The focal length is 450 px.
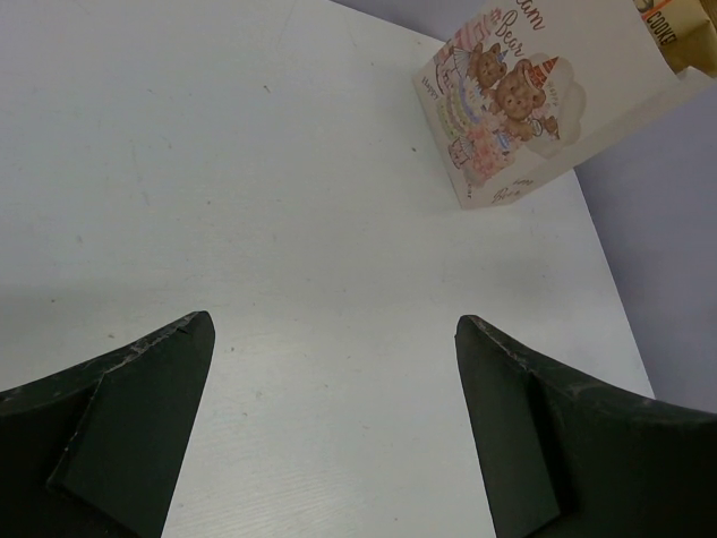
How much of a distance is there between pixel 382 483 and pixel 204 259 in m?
0.264

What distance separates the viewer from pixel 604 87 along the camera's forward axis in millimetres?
431

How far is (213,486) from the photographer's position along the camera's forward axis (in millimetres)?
338

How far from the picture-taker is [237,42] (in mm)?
496

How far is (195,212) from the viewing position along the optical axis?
15.91 inches

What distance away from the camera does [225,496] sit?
340 millimetres

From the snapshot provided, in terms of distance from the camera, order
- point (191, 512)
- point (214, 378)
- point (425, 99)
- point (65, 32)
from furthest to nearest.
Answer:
point (425, 99) > point (65, 32) > point (214, 378) > point (191, 512)

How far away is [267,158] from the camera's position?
0.466 m

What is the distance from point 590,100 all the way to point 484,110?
0.131 m

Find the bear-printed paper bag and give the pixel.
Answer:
(521, 107)

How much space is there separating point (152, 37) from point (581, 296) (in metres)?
0.668

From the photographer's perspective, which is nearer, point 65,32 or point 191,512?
point 191,512

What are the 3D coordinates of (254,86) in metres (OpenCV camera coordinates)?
(-0.115, -0.201, 0.488)

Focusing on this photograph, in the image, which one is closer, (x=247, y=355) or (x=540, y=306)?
(x=247, y=355)

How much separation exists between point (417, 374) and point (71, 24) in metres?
0.475

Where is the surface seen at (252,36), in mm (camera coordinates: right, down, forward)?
(-123, -268, 510)

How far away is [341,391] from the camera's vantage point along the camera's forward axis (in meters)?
0.423

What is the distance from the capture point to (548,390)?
3.29 inches
